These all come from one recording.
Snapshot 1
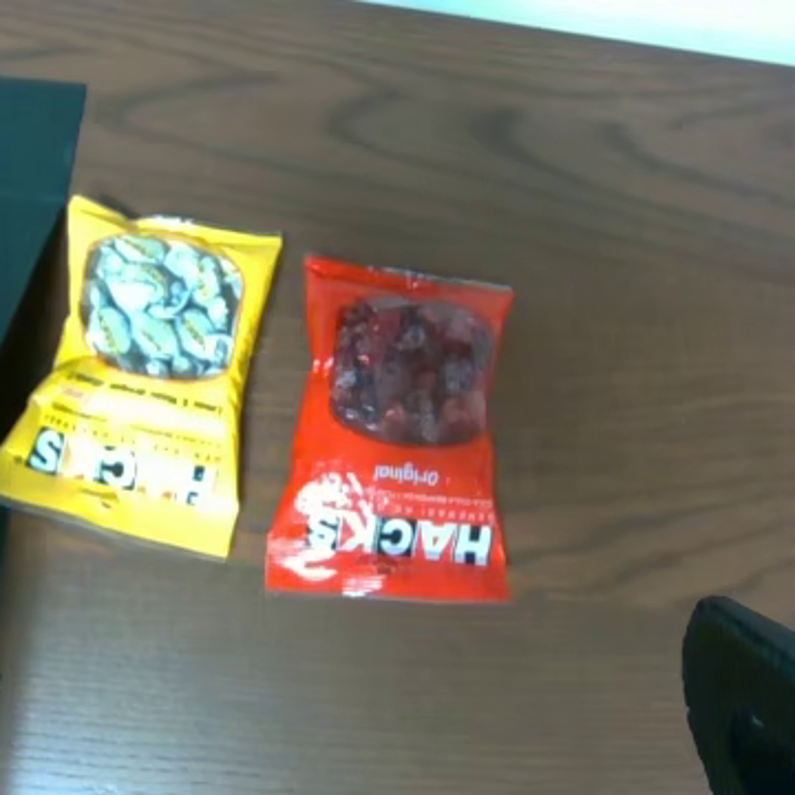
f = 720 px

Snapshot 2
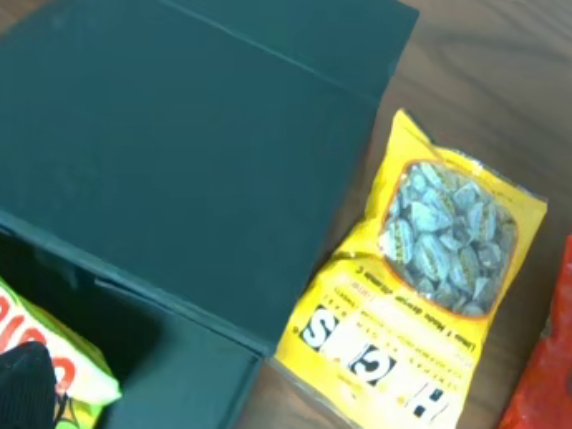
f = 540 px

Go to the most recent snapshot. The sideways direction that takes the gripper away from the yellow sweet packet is left.
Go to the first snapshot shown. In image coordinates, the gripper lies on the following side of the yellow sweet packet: right.
